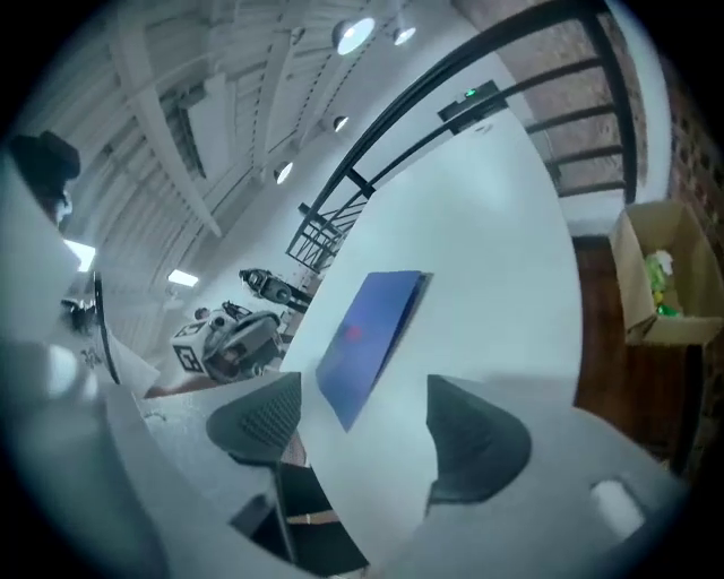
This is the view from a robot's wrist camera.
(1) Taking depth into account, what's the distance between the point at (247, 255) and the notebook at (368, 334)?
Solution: about 4.81 metres
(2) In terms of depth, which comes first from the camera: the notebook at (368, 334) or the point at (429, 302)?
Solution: the point at (429, 302)
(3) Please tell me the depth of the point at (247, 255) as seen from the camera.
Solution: about 3.86 metres
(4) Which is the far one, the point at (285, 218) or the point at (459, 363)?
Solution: the point at (285, 218)
